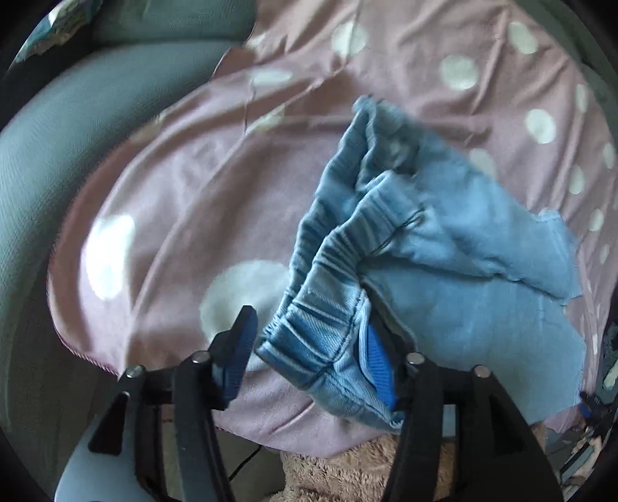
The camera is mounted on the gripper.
- distance camera to the spot at pixel (267,400): 0.13 meters
- viewer distance to the pink blanket @ (185,185): 0.17 meters
- the spot at pixel (478,156) range from camera: 0.29 meters
- the spot at pixel (224,210) distance to camera: 0.15 meters
- direct distance the spot at pixel (287,392)–the pink blanket @ (185,185): 0.17 meters
